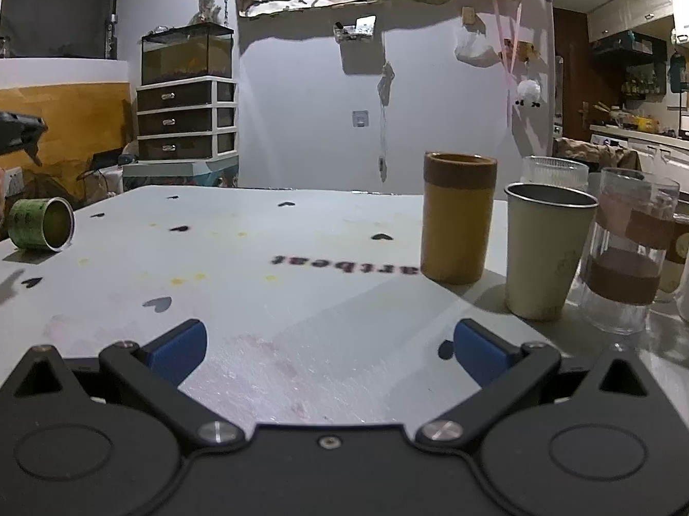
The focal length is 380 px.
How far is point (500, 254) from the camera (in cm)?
41.8
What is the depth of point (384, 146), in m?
1.263
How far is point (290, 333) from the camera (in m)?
0.276
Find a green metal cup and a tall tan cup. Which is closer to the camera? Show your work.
Green metal cup: at (40, 224), depth ≈ 38.4 cm
Tall tan cup: at (460, 183), depth ≈ 32.0 cm
Compare the depths: 32.0 < 38.4
Answer: tall tan cup
